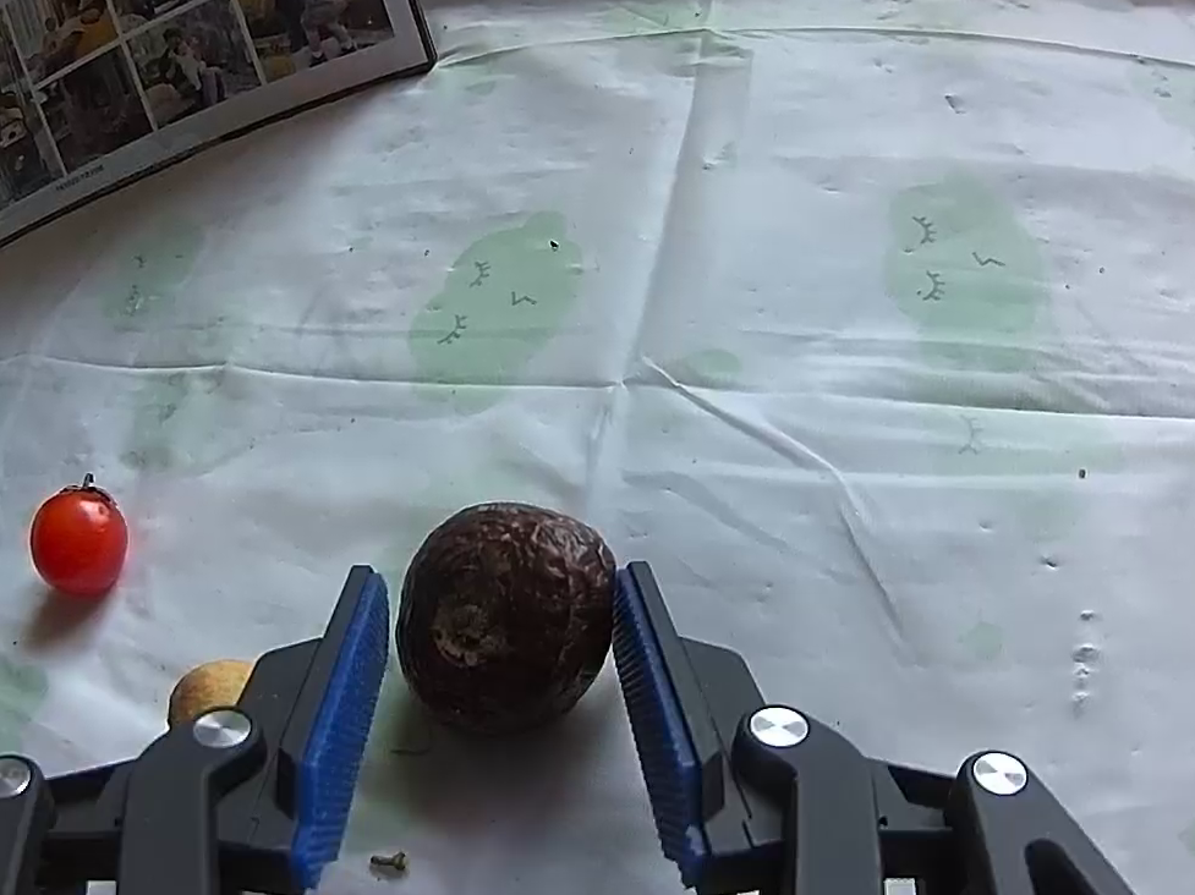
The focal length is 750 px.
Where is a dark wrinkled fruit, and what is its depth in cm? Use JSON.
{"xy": [509, 593], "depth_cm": 10.7}
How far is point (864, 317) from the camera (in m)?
0.160
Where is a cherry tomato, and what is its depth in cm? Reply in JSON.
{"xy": [81, 527], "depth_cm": 16.2}
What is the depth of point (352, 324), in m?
0.211
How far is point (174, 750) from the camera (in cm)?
6.9
